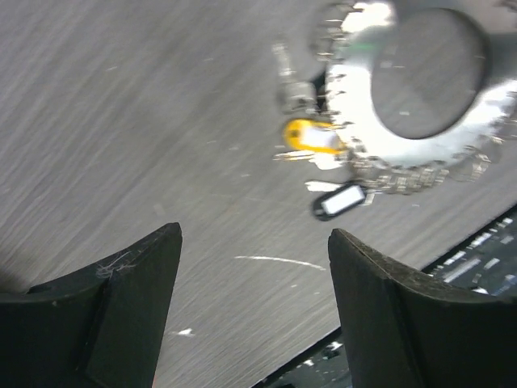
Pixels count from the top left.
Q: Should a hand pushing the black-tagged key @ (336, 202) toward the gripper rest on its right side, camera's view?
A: yes
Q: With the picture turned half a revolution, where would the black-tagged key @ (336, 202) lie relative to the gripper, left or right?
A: left
